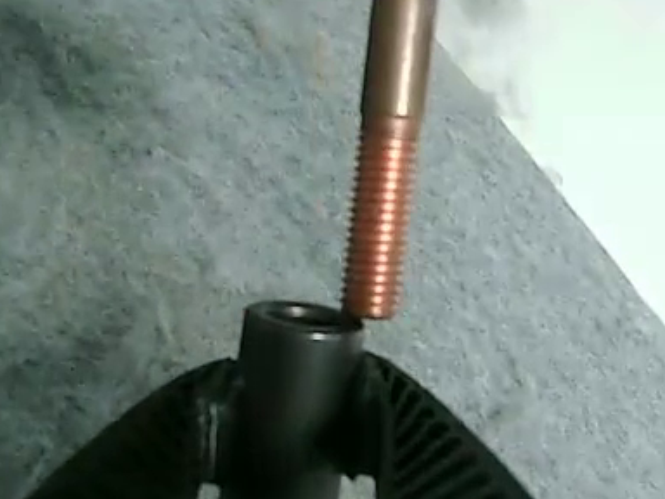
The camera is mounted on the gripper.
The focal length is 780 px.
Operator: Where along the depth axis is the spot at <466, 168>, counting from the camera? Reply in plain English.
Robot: From the lens, the spot at <466, 168> is about 40.2 cm away.
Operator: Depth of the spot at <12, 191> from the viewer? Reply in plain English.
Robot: The depth of the spot at <12, 191> is 21.9 cm.
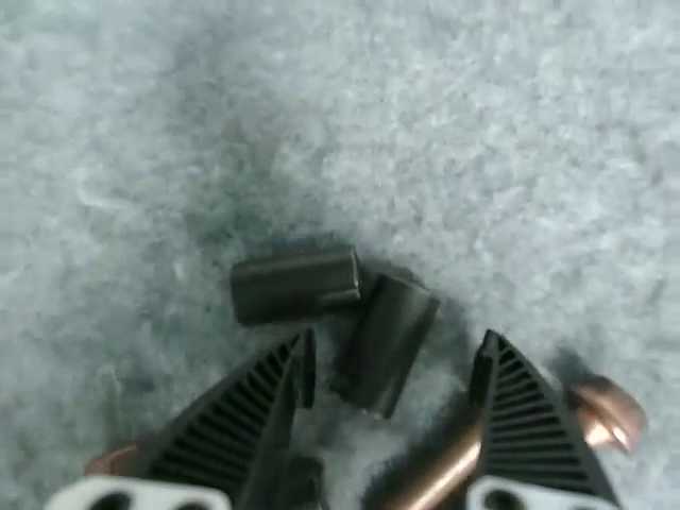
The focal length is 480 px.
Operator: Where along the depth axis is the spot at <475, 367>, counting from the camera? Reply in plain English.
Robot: From the lens, the spot at <475, 367> is about 11.6 cm away.
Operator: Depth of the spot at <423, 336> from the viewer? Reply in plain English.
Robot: The depth of the spot at <423, 336> is 12.4 cm.
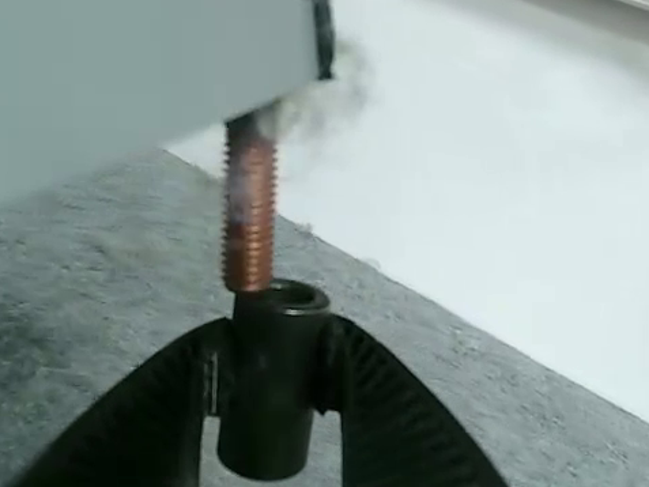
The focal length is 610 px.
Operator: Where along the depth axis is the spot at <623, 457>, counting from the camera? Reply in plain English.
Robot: From the lens, the spot at <623, 457> is about 37.3 cm away.
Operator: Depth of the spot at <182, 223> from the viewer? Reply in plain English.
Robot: The depth of the spot at <182, 223> is 43.4 cm.
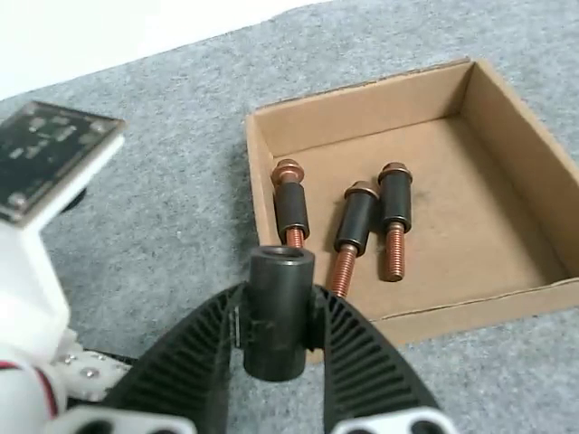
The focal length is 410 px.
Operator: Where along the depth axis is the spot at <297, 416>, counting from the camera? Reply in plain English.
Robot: From the lens, the spot at <297, 416> is about 17.9 cm away.
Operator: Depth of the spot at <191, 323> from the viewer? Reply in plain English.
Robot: The depth of the spot at <191, 323> is 10.2 cm.
